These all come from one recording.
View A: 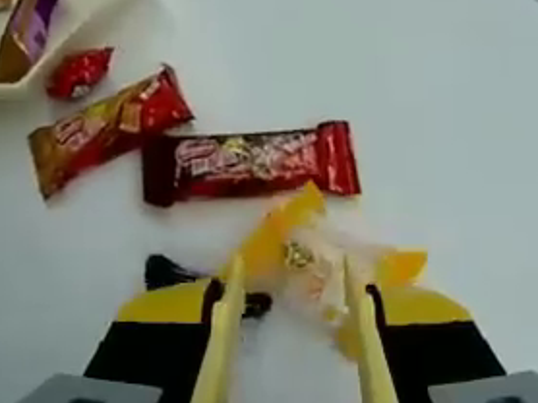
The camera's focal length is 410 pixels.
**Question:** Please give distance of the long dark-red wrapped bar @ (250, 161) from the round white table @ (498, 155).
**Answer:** ~0.134 m

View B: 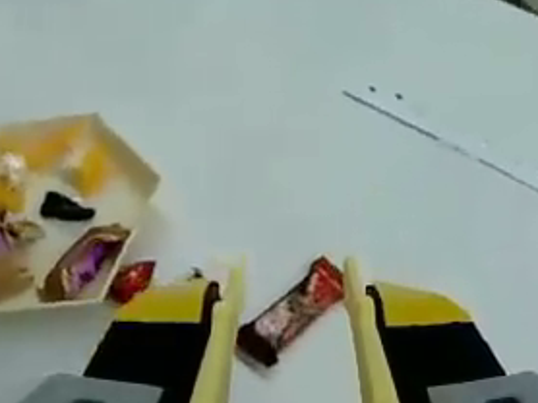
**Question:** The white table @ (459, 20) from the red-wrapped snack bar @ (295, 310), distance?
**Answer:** ~0.637 m

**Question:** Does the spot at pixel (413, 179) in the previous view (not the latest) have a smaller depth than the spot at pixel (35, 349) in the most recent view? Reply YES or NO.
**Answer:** YES

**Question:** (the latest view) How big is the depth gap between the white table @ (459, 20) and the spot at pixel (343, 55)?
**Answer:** ~0.116 m

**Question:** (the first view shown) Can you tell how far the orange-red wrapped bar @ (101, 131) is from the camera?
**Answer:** ~0.179 m

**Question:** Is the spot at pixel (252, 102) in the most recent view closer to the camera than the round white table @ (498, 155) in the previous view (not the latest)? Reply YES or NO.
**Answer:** NO

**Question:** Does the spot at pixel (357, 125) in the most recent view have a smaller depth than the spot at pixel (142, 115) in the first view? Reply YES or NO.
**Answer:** NO

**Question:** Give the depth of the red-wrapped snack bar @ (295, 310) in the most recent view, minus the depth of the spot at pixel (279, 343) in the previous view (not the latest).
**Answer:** 0.111 m

